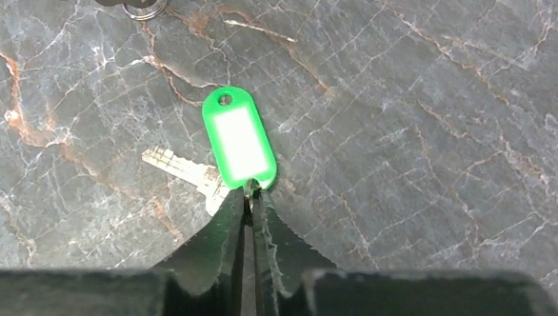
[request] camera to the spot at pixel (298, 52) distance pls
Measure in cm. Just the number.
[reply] 17.9
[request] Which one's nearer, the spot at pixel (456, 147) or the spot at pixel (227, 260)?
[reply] spot at pixel (227, 260)
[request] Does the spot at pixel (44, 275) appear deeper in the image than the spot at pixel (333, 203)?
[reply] no
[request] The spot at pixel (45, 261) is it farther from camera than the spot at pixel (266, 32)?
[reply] no
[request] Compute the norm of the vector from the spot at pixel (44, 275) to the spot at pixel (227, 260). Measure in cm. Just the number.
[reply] 5.2
